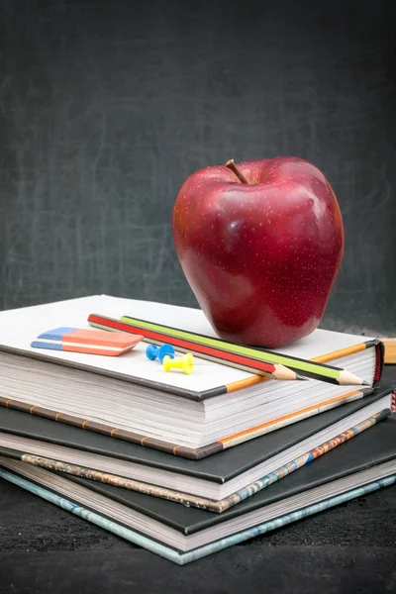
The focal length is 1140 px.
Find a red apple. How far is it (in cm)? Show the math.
Pixel: (260, 247)
Endpoints: (247, 162), (276, 346)
Span in pixels = sqrt((276 - 247)^2 + (346 - 162)^2) = 186 px
Physical span: about 8.1 cm
Depth = focal length * physical span / span in pixels = 1140 * 8.1 / 186 = 49.6 cm
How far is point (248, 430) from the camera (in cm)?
45.4
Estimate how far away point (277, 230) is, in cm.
48.6
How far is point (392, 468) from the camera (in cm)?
48.8
